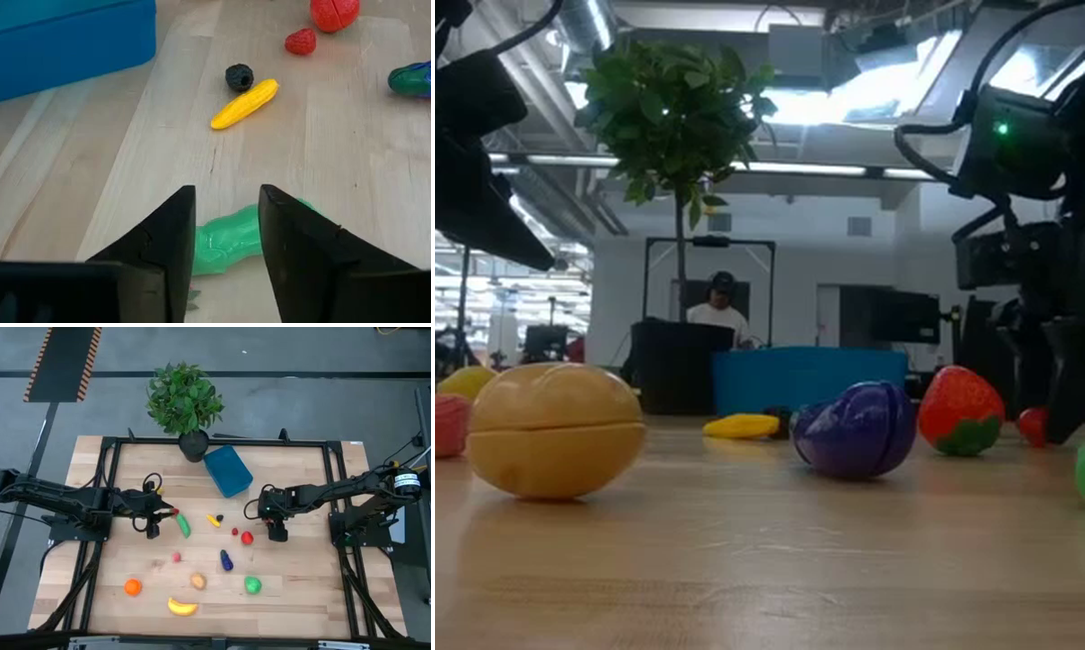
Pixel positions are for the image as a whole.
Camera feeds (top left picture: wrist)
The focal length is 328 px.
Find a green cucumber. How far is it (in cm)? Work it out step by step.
Location: (232, 242)
Opposite edges: (216, 218), (234, 263)
Span in pixels = sqrt((234 - 216)^2 + (263 - 218)^2) = 48 px
Real span ≈ 2.7 cm
Distance from the camera = focal length * real span / span in pixels = 328 * 2.7 / 48 = 18.4 cm
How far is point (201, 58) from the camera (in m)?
0.306
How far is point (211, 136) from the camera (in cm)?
25.7
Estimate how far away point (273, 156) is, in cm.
24.3
